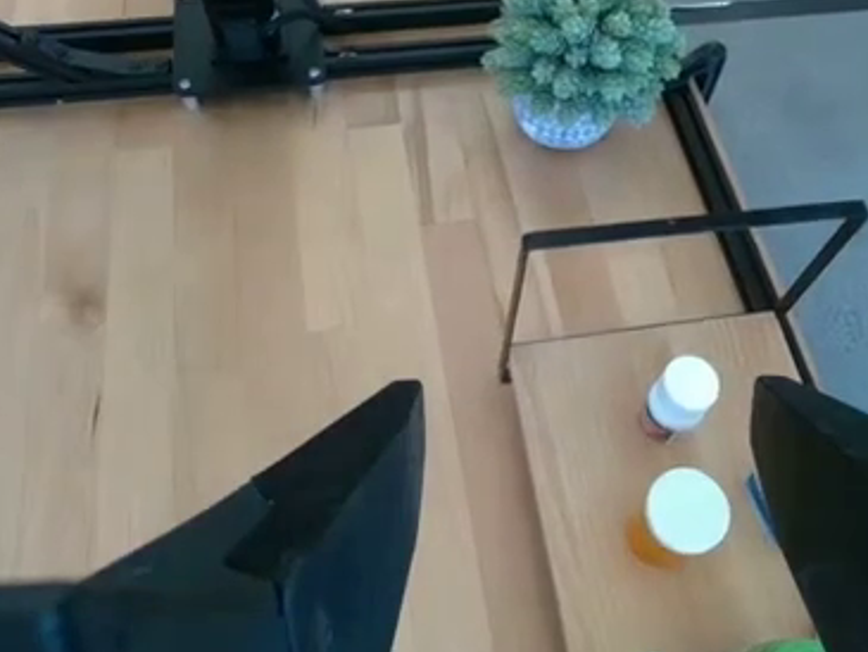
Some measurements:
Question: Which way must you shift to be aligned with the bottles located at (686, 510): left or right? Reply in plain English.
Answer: With the gripper as reference, the bottles located at (686, 510) sits to the right.

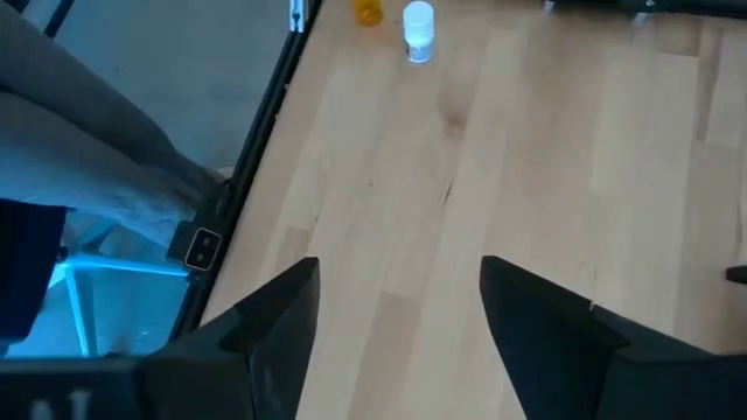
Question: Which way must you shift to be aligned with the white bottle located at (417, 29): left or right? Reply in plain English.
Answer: With the gripper as reference, the white bottle located at (417, 29) sits to the right.

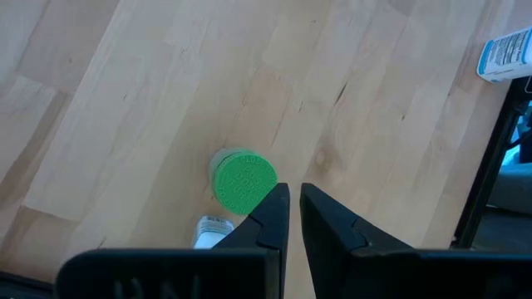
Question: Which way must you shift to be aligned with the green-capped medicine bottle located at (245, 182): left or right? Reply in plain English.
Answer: With the gripper as reference, the green-capped medicine bottle located at (245, 182) sits to the left.

